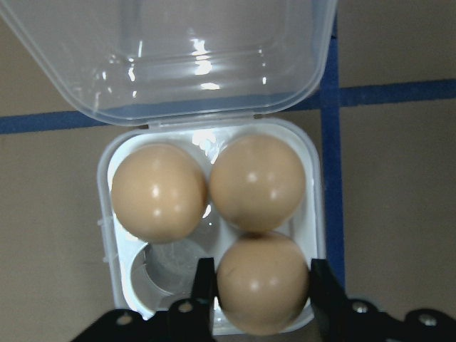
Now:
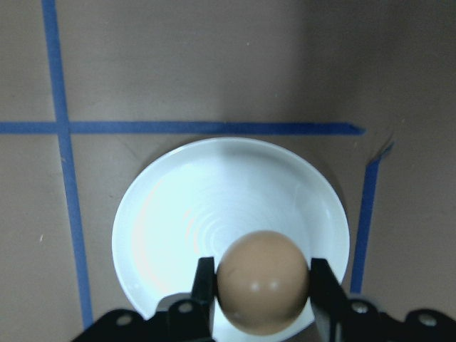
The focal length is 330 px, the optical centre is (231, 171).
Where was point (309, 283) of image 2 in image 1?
on the gripper
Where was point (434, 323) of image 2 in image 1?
on the gripper
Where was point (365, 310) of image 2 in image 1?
on the gripper
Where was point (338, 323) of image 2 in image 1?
on the gripper
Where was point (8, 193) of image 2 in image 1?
out of view
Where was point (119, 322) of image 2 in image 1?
on the gripper
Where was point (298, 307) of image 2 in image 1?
on the gripper
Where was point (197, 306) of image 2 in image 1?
on the gripper
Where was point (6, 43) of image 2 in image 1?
out of view
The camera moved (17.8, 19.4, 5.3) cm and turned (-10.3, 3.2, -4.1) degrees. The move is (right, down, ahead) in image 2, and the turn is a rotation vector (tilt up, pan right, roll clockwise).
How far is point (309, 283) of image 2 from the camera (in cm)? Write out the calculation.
Same point in image 1: it moves with the camera, so can't triangulate
Depth by eye: about 14.3 cm
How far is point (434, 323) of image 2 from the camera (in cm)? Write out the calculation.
Same point in image 1: it moves with the camera, so can't triangulate
Depth by eye: about 9.7 cm
